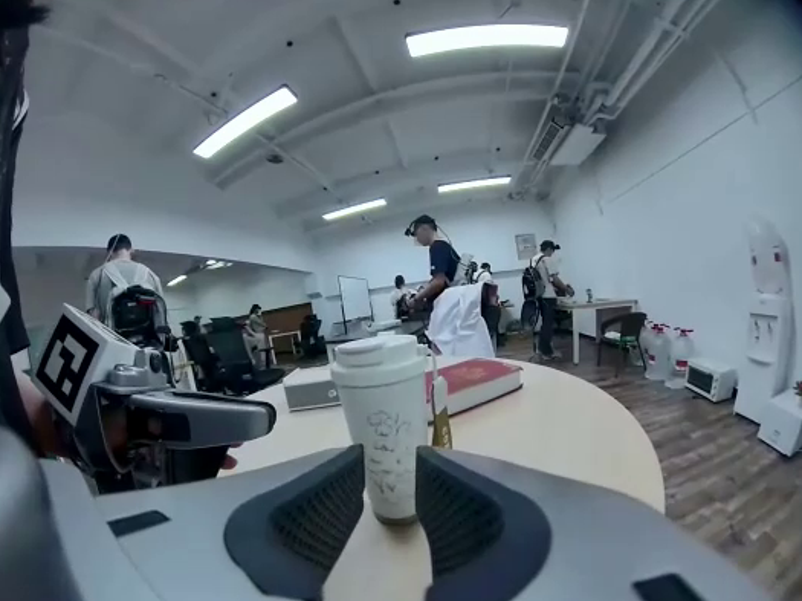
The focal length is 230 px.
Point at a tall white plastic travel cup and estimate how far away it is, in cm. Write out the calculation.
Position in the image: (384, 450)
Opposite edges: (348, 429), (426, 427)
Size in the image = √((426 − 348)² + (429 − 427)²) = 78 px
Actual size ≈ 6.9 cm
Distance = focal length × actual size / size in the image = 230 × 6.9 / 78 = 20.3 cm
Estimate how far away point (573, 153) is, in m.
2.328
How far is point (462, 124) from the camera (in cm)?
264.8
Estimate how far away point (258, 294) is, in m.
5.490
